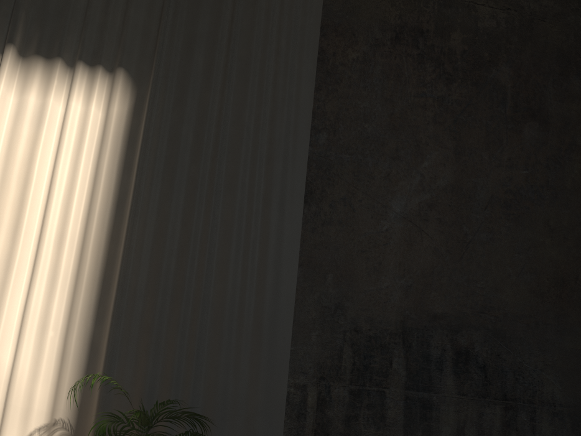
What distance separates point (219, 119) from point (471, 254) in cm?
292

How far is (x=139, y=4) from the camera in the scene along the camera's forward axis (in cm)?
592

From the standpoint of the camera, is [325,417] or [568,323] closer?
[325,417]

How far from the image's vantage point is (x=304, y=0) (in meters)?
6.27

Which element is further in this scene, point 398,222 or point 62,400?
point 398,222

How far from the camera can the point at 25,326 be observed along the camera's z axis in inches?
182

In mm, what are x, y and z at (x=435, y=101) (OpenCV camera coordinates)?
(1603, -1272, 6269)

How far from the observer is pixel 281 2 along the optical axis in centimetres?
621

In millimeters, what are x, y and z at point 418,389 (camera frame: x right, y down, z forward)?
(1244, 1644, 5108)

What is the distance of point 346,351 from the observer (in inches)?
202

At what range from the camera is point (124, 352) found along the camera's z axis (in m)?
4.69

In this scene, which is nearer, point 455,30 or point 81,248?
point 81,248

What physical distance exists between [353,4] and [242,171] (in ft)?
8.22

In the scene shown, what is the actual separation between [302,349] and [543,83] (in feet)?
13.8

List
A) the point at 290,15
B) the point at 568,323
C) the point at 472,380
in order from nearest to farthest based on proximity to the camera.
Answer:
the point at 472,380 < the point at 568,323 < the point at 290,15

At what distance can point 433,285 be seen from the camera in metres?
5.50

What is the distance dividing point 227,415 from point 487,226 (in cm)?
333

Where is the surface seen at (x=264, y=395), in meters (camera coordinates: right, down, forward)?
(-0.23, 1.58, 4.73)

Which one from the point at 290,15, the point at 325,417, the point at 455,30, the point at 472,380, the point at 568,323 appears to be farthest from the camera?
the point at 455,30

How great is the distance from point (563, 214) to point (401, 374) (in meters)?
2.59

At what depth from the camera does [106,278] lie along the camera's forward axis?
16.1ft

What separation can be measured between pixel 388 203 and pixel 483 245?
43.3 inches

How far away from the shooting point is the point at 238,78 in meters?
5.84
